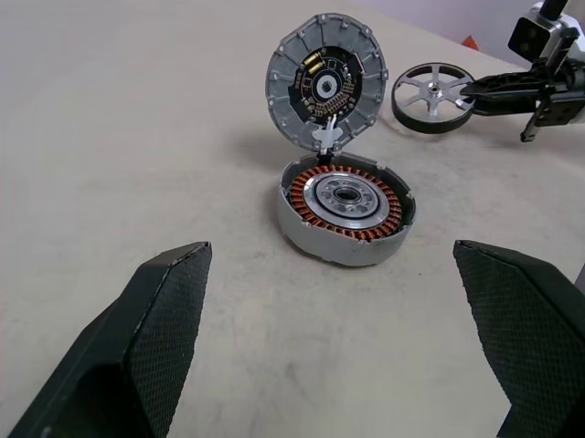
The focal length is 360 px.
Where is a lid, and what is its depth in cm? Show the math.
Location: (327, 73)
Endpoints: (274, 122), (378, 42)
Size in pixels = sqrt((378 - 274)^2 + (122 - 42)^2) = 131 px
Real size: about 8.4 cm
Depth = focal length * real size / size in pixels = 360 * 8.4 / 131 = 23.1 cm
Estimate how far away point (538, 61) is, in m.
0.32
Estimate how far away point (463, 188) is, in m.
0.32
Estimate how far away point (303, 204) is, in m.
0.23
